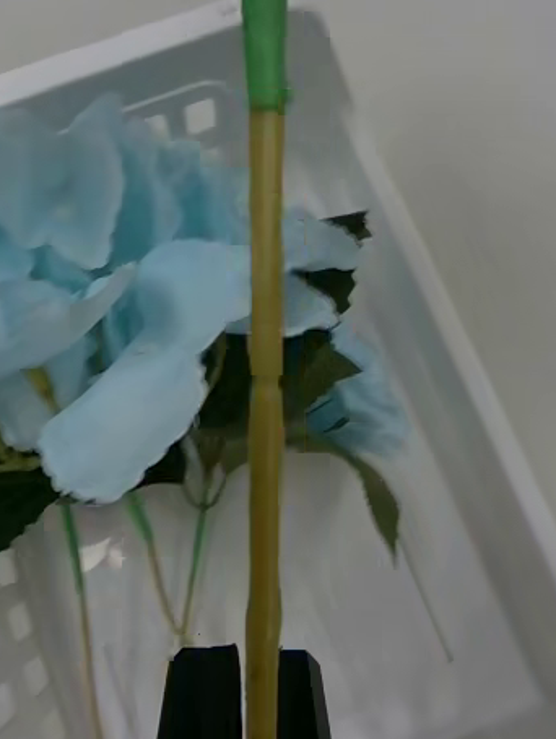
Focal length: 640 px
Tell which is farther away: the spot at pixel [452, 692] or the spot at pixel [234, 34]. the spot at pixel [452, 692]
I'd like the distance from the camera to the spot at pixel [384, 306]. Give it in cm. around 35.9 cm
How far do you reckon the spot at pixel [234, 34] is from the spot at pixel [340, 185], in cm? around 12.1 cm
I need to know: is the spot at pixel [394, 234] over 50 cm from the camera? no
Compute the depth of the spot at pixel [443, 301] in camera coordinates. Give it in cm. around 33.3 cm
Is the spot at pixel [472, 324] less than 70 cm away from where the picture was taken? yes
